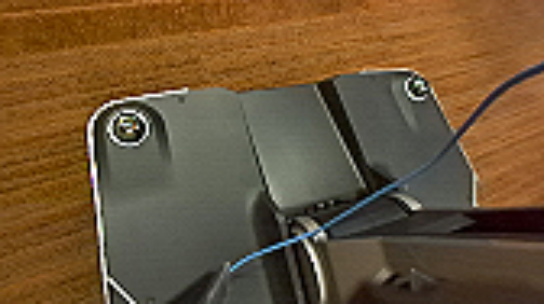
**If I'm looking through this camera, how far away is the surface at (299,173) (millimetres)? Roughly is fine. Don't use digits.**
Four hundred ninety-nine millimetres

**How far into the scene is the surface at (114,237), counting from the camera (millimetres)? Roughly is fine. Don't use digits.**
Three hundred eighty millimetres

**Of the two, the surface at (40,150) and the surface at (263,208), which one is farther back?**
The surface at (40,150)

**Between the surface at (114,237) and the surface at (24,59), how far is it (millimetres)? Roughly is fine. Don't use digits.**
Five hundred thirty-four millimetres

